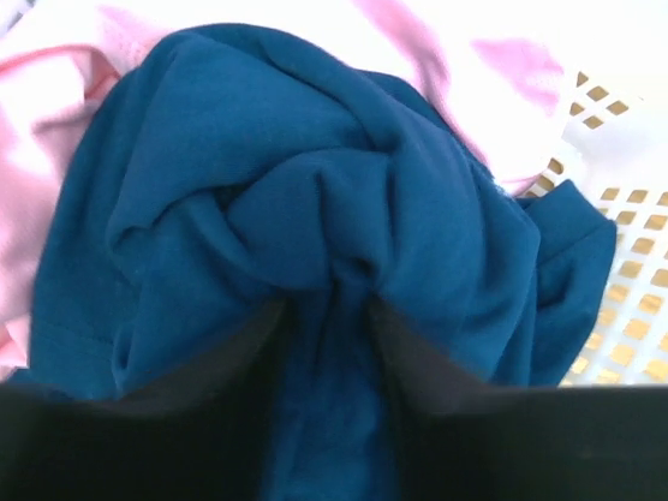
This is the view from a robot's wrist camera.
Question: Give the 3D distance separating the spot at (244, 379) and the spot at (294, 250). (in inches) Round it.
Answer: About 2 inches

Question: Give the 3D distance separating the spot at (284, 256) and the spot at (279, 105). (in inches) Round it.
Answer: About 2 inches

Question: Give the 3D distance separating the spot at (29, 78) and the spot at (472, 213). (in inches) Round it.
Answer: About 5 inches

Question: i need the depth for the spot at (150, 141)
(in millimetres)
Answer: About 133 millimetres

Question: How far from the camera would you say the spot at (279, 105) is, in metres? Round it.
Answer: About 0.14 metres

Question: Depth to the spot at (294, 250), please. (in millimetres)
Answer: About 130 millimetres

